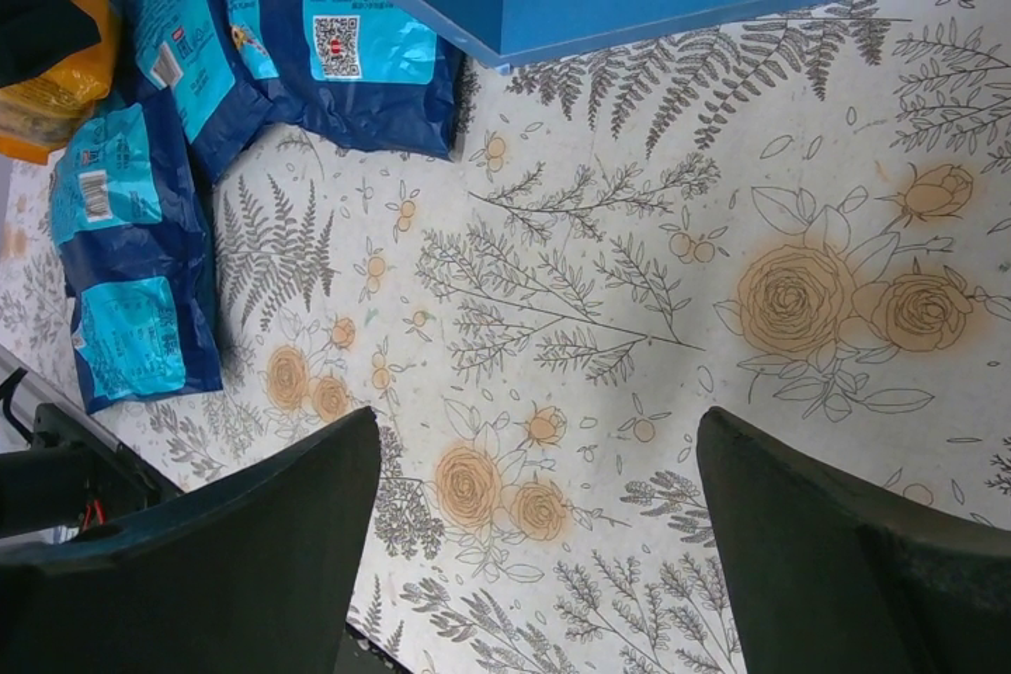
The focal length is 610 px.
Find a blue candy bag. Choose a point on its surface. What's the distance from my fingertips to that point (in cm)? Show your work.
Where the fingertips would meet: pixel (537, 418), depth ≈ 14.9 cm
Blue candy bag: pixel (131, 235), depth ≈ 38.4 cm
Ahead = object depth - fingertip depth = 38.4 - 14.9 = 23.5 cm
Right of the fingertips ≈ -26.1 cm
Down from the fingertips ≈ -8.8 cm
Straight-line distance = √(ahead² + right² + down²) = √(23.5² + (-26.1)² + (-8.8)²) = 36.2 cm
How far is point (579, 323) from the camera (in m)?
0.266
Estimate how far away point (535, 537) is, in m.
0.276
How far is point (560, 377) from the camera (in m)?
0.270
